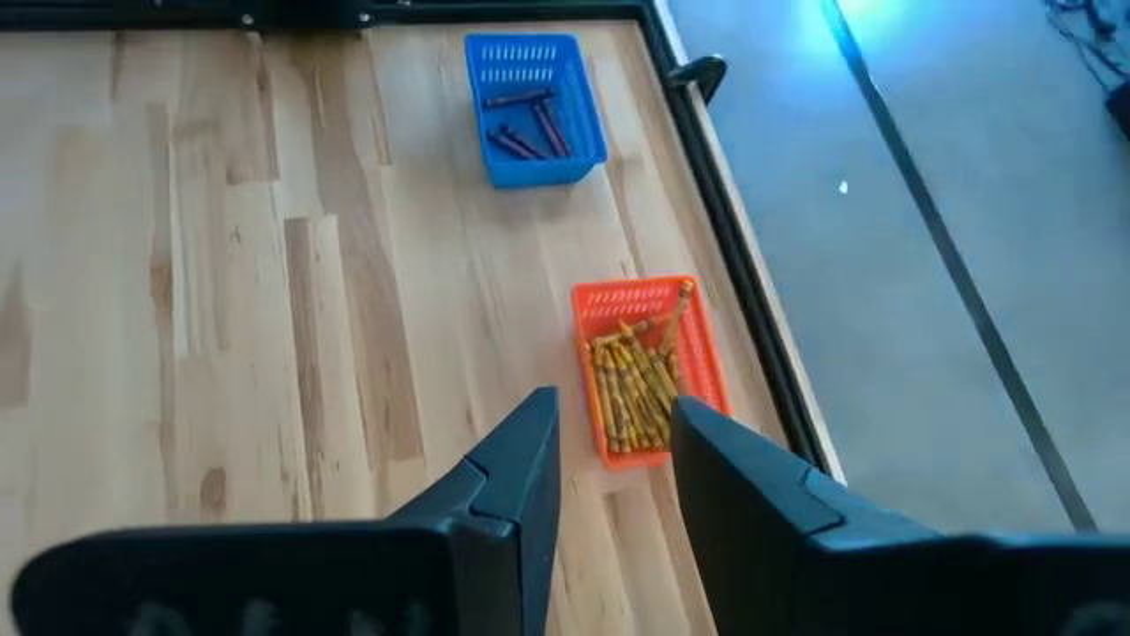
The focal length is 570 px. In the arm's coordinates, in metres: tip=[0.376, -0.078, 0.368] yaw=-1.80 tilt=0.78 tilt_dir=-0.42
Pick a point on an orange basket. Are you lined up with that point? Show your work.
Orange basket: at (610, 301)
Going straight down, the gripper lands at: (498, 527)
Gap right in the image: about 0.083 m
Gap up in the image: about 0.184 m
Image right, in the arm's axes = (cos(yaw), sin(yaw)) = (cos(-1.80), sin(-1.80)) = (-0.227, -0.974)
Image up, in the arm's axes = (-sin(yaw), cos(yaw)) = (0.974, -0.227)
Move = gap right * image right + gap up * image up = 0.083 * (-0.227, -0.974) + 0.184 * (0.974, -0.227) = (0.160, -0.123) m
New position = tip + move = (0.376, -0.078) + (0.160, -0.123) = (0.536, -0.201) m
Distance to move = sqrt(0.160^2 + (-0.123)^2) = 0.202 m
Lined up (within 0.02 m)? 0.202 >= 0.02, so no
